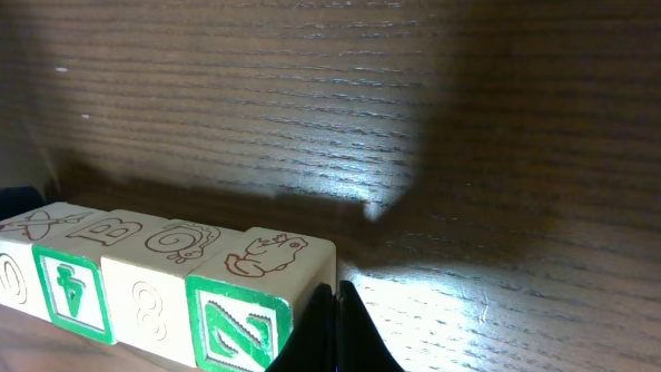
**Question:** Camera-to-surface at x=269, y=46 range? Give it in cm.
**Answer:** 9.5cm

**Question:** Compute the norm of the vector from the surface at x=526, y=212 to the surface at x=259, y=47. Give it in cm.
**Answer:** 7.9cm

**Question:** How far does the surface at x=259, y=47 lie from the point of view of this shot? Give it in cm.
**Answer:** 9.6cm

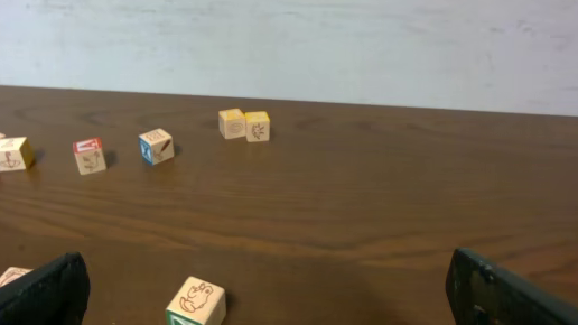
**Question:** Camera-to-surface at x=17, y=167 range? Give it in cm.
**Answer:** 39.3cm

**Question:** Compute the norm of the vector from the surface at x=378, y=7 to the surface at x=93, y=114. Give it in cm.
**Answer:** 44.8cm

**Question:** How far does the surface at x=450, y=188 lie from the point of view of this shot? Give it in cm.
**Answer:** 42.1cm

